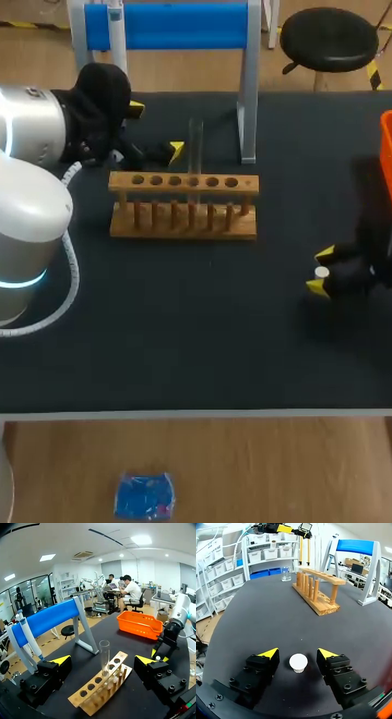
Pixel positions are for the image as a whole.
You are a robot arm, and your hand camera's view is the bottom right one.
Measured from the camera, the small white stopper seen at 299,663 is 9.4 cm away.
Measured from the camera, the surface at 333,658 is 7.3 cm away.
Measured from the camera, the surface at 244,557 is 118.6 cm away.
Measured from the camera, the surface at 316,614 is 20.7 cm away.
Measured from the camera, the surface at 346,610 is 21.4 cm away.
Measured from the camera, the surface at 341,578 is 248.2 cm away.
